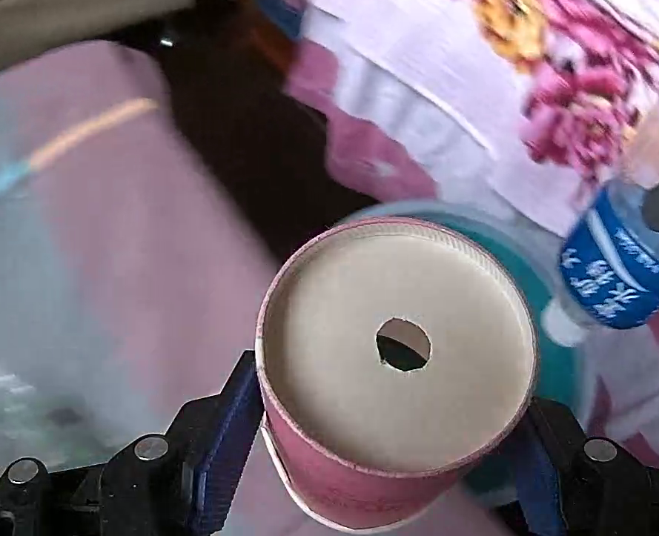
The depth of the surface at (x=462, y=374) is 87 mm.
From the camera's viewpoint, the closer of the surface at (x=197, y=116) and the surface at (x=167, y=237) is the surface at (x=167, y=237).
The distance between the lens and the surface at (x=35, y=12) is 721 mm.
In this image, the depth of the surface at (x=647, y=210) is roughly 147 mm.
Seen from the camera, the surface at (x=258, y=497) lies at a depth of 189 mm.
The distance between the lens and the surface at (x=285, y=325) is 93 mm.
